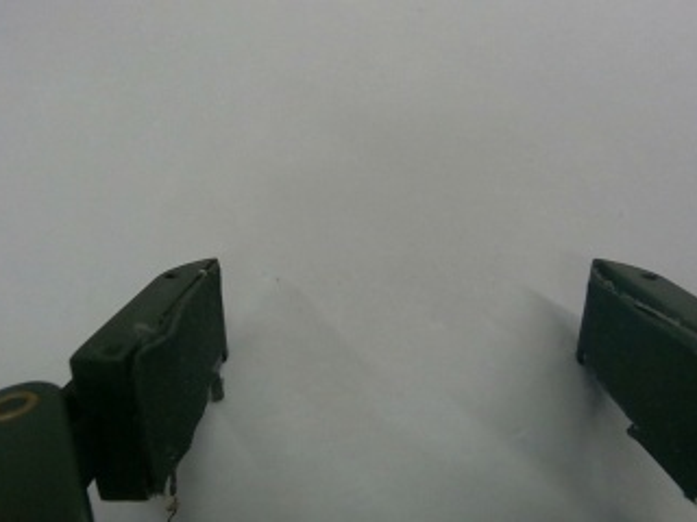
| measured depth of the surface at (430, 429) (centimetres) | 10.3 |
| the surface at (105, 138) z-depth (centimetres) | 14.0 |
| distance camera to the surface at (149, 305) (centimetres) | 7.6 |
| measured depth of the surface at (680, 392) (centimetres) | 6.6 |
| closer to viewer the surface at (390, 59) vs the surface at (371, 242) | surface at (371, 242) |
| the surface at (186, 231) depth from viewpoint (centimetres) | 12.6 |
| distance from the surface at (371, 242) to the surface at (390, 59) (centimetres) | 7.2 |
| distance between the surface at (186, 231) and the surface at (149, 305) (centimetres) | 5.4 |
